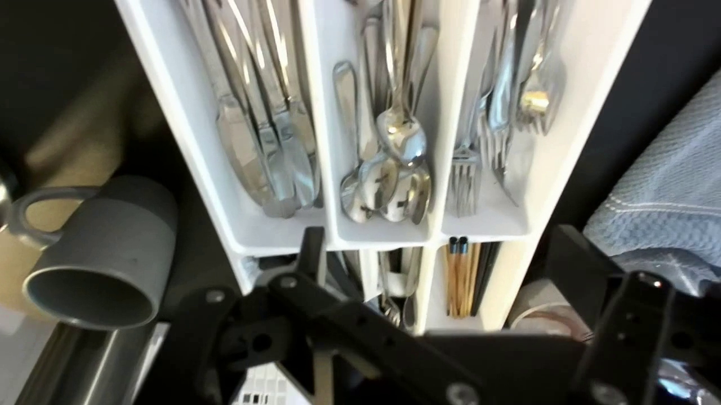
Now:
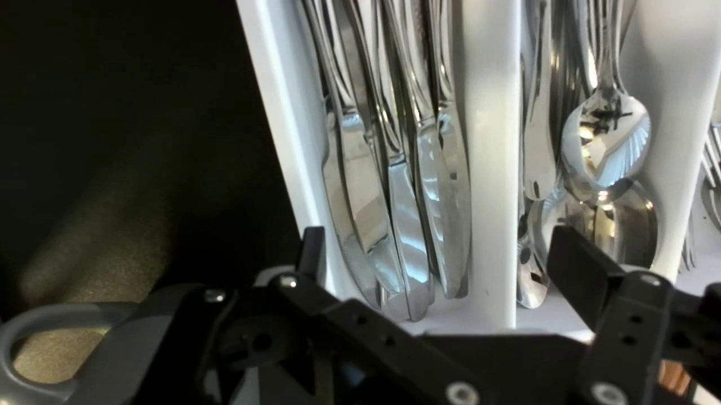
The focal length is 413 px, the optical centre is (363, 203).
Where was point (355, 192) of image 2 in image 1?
[237, 144]
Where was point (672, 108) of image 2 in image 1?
[443, 123]
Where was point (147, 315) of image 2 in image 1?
[105, 197]
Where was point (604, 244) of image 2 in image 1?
[404, 194]
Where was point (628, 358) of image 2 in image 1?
on the gripper
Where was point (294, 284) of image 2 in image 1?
on the gripper
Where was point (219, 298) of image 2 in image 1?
on the gripper
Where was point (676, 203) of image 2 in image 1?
[443, 179]
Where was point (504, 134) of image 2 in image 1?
[322, 128]
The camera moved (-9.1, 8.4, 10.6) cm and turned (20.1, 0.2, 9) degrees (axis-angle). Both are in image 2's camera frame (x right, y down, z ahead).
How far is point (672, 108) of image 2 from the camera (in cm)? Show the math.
In image 1: (443, 123)
Lens distortion: small
With the camera's turn undone = (443, 123) rotated by (-20.1, -0.2, -9) degrees = (439, 257)
Disparity in x = 439 - 672 = -233 px
Pixels from centre = 439 - 363 = 76 px
Depth = (focal length * move right - pixels from centre * move ahead) / disparity = (413 * (-9.1) - 76 * 10.6) / (-233) = (-3758.3 - 805.6) / (-233) = -4563.9 / (-233) = 19.6 cm
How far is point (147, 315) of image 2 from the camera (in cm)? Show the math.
In image 1: (105, 197)
Lens distortion: small
With the camera's turn undone = (105, 197) rotated by (-20.1, -0.2, -9) degrees = (97, 392)
Disparity in y = 392 - 315 = 77 px
Pixels from centre = 392 - 203 = 189 px
Depth = (focal length * move down - pixels from centre * move ahead) / disparity = (413 * 8.4 - 189 * 10.6) / 77 = (3469.2 - 2003.4) / 77 = 1465.8 / 77 = 19.0 cm
